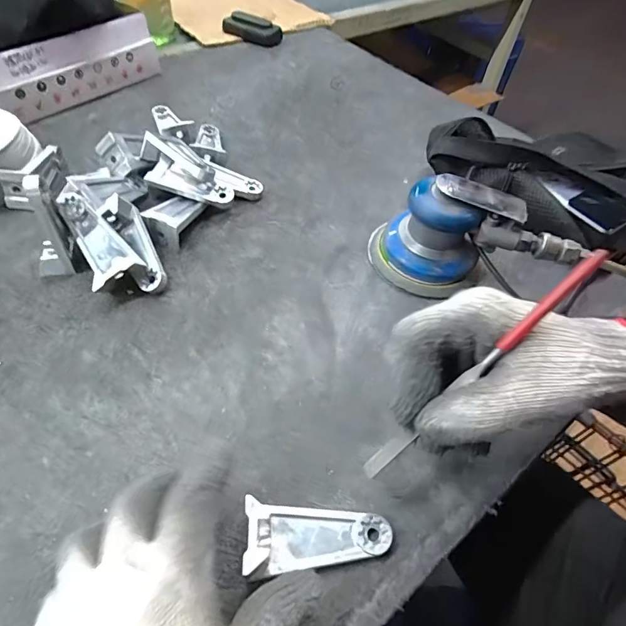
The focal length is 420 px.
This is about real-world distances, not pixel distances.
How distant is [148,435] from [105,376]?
0.067m

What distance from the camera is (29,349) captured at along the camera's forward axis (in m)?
0.354

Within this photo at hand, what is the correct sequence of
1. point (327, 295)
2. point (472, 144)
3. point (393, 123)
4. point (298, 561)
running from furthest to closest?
point (393, 123) > point (472, 144) > point (327, 295) > point (298, 561)

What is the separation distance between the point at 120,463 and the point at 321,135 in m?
0.474

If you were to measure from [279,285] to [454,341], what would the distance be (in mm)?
226

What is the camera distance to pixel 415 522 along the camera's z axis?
289 millimetres

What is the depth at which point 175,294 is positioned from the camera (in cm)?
40.1

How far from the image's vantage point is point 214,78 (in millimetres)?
672

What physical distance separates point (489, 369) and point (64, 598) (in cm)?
24.0

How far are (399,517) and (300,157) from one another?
0.438 meters

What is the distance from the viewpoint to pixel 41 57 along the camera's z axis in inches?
20.96

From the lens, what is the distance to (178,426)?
0.321 m

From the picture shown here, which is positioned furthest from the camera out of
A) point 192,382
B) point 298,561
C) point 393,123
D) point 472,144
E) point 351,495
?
point 393,123

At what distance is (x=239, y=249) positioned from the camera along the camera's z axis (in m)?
0.444

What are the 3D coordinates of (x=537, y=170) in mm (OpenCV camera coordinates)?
(258, -164, 481)

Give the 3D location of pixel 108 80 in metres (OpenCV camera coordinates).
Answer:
(-0.296, -0.337, 0.605)

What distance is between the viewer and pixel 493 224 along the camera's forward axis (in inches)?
15.04

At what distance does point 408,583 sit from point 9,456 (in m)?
0.290

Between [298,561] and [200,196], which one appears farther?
[200,196]

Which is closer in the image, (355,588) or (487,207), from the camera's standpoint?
(355,588)

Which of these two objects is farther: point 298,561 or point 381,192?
point 381,192

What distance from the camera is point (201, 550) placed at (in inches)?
7.51

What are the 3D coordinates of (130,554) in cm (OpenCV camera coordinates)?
(-8.4, 11.1, 19.3)
